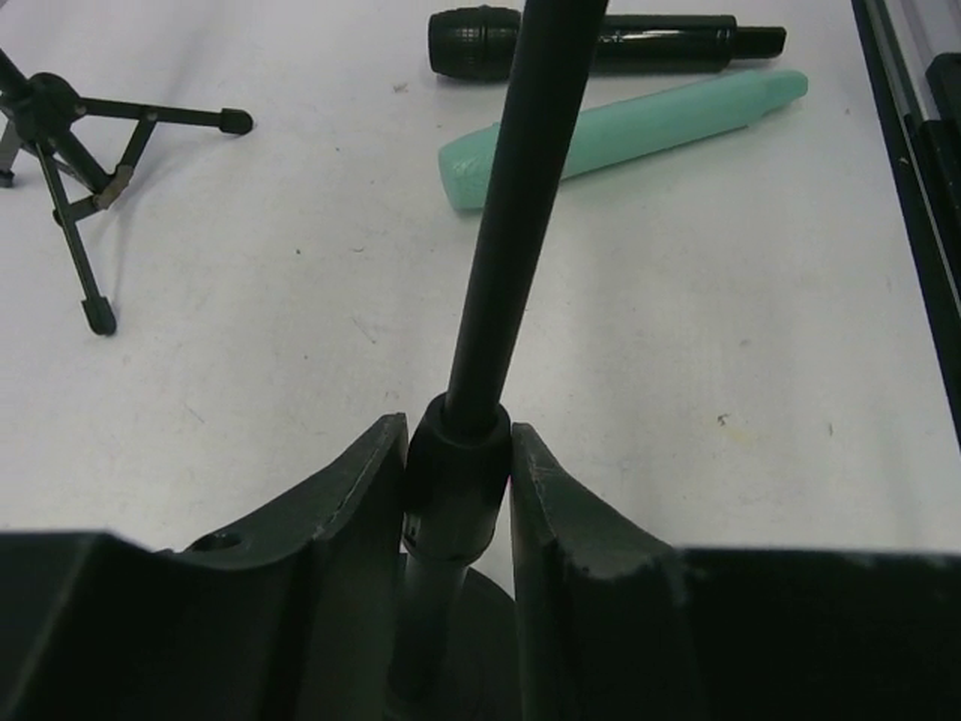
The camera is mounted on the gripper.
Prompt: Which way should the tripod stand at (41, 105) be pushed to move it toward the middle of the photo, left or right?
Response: right

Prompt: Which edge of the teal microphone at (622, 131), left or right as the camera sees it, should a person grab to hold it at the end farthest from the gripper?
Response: right

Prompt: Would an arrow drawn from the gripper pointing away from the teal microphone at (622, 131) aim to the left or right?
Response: left

